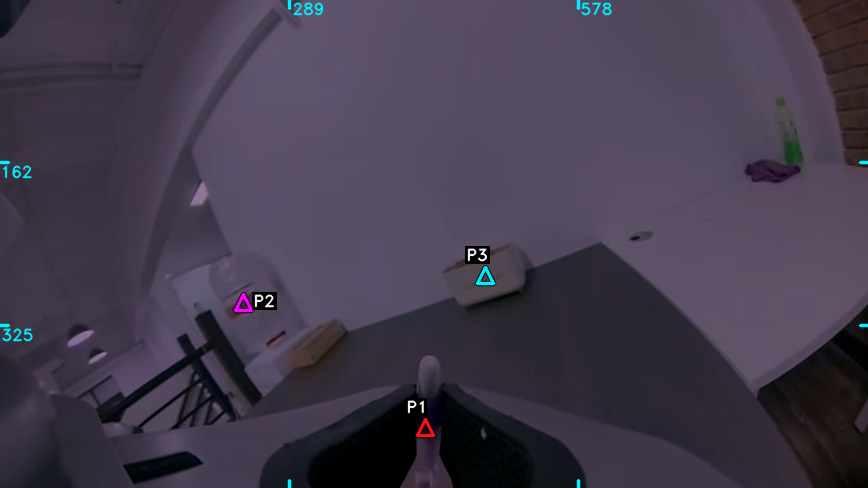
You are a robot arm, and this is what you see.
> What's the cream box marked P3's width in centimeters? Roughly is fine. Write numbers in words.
twelve centimetres
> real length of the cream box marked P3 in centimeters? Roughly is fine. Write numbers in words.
nineteen centimetres
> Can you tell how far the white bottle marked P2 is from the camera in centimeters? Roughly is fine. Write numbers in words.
eighty centimetres
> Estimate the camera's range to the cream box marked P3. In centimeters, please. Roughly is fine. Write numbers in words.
fifty-seven centimetres
